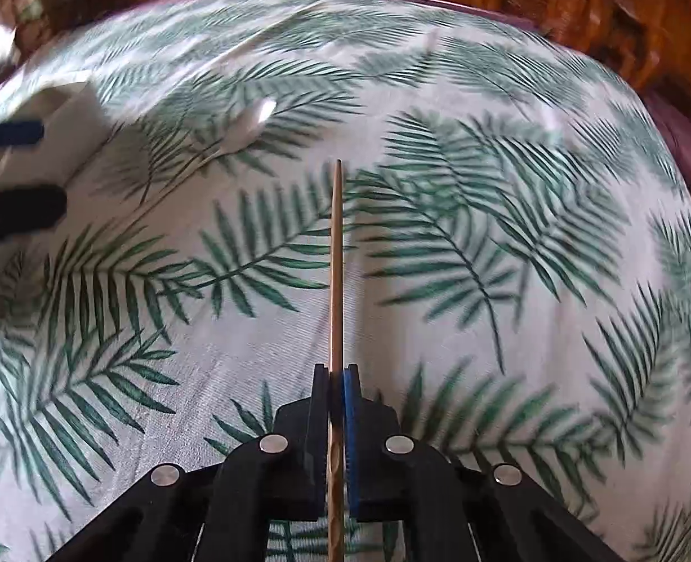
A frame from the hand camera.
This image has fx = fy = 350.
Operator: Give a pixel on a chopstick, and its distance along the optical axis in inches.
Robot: [336, 271], 5.9 inches
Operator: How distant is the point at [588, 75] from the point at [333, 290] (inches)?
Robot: 18.5 inches.
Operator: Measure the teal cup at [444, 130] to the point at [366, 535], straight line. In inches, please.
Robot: No teal cup in view, so I can't say.
